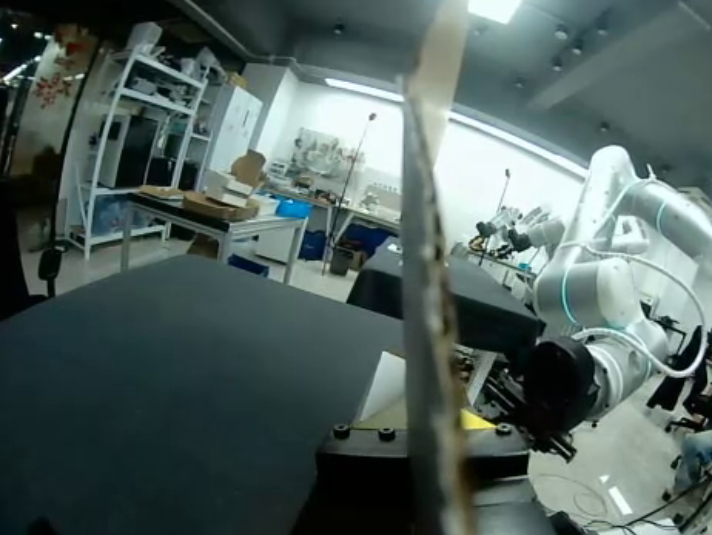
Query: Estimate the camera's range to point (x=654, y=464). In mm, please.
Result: 1135 mm
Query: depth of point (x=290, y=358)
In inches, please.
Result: 18 in
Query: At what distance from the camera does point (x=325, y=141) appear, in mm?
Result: 4613 mm
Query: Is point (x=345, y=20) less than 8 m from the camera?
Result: Yes
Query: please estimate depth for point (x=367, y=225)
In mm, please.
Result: 4260 mm
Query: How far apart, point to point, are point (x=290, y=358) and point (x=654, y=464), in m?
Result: 2.42 m
